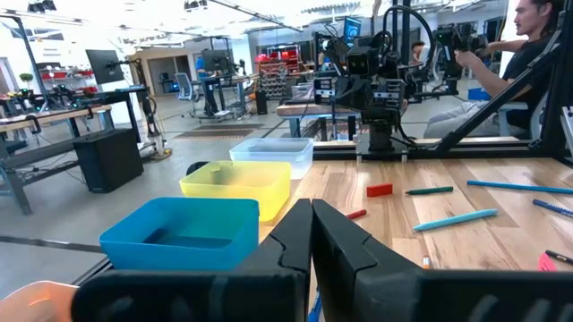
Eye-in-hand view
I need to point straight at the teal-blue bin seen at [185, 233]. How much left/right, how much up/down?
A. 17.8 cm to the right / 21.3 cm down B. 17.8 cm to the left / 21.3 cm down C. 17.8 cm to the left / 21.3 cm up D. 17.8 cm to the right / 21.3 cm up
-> B.
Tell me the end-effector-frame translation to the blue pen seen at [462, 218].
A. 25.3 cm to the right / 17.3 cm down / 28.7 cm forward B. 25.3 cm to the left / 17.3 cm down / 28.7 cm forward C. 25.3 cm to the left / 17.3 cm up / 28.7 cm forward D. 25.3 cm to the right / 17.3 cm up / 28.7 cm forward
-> A.
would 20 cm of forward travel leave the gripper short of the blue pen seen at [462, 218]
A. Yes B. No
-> A.
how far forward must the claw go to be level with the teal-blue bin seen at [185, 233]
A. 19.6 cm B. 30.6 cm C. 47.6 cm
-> B.
